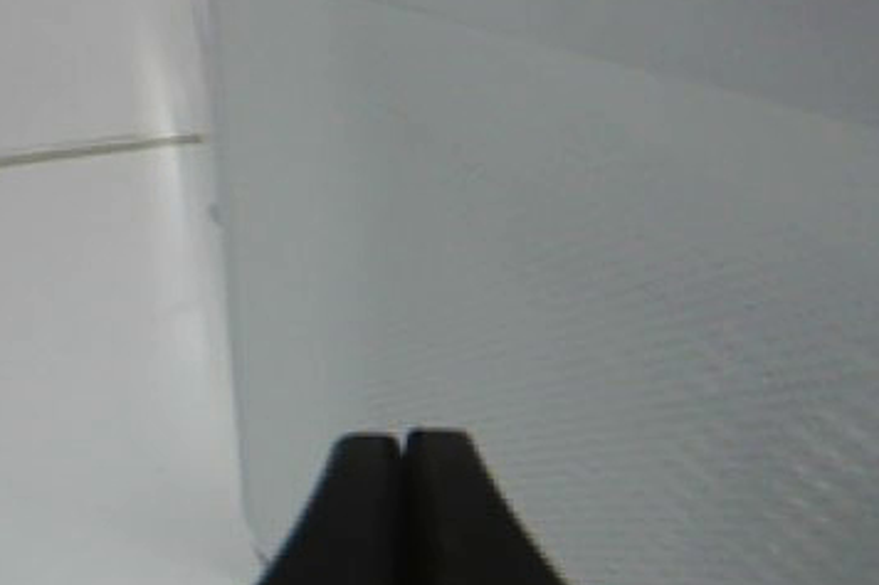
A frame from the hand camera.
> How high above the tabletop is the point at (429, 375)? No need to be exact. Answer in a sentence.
Its height is 14 centimeters.
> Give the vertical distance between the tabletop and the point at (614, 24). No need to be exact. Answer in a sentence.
It's 23 centimeters up.
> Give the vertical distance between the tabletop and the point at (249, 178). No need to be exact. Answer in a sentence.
It's 15 centimeters up.
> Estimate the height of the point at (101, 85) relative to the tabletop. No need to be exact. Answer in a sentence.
Its height is 0 centimeters.
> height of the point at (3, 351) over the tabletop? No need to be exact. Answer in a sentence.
Its height is 0 centimeters.
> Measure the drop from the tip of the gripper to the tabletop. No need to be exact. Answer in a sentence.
I'd estimate 20 centimeters.
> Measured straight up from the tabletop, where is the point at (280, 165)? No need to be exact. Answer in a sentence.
It's 16 centimeters up.
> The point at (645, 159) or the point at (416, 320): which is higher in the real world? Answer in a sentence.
It's the point at (645, 159).
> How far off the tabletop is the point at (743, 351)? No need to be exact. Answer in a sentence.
Its height is 19 centimeters.
